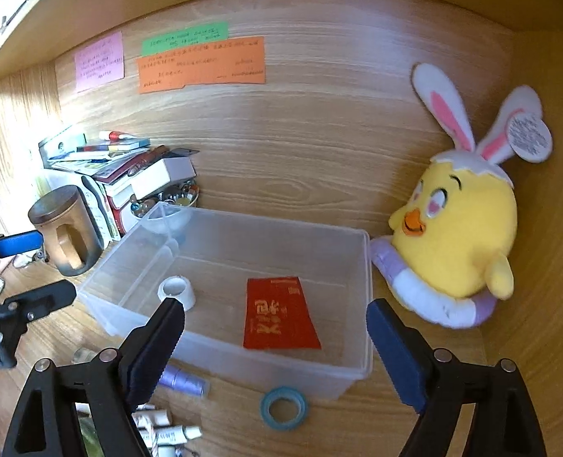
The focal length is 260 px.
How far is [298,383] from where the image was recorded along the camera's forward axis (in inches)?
6.82

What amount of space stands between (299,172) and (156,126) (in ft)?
0.78

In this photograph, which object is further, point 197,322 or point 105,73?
point 105,73

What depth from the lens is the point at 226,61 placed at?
0.910 feet

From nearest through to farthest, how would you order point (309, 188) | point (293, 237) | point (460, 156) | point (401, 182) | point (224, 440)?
point (224, 440), point (460, 156), point (293, 237), point (401, 182), point (309, 188)

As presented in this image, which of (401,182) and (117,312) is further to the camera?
(401,182)

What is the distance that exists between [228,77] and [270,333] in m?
0.30

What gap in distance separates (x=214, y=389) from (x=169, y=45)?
0.42 m

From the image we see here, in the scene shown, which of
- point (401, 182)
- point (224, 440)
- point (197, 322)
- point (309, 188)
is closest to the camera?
point (224, 440)

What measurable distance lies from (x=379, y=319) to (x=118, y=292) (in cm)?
26.1

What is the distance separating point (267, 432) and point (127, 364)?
16.9cm

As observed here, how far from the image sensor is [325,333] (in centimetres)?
24.6

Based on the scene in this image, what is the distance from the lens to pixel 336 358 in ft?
0.73

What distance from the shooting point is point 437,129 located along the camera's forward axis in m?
0.26

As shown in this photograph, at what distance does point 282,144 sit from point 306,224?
124 millimetres

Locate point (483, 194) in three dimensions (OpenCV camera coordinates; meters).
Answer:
(0.174, -0.030, 0.171)

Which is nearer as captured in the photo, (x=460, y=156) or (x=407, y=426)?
(x=407, y=426)

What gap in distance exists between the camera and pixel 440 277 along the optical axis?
0.637 feet

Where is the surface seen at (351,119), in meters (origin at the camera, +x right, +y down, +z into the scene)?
(0.087, -0.134, 0.289)

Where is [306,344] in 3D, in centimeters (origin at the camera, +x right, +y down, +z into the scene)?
(1.8, 8.1, 16.7)

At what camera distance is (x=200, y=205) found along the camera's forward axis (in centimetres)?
41.2

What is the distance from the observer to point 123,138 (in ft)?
1.17

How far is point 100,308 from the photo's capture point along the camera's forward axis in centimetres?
18.3
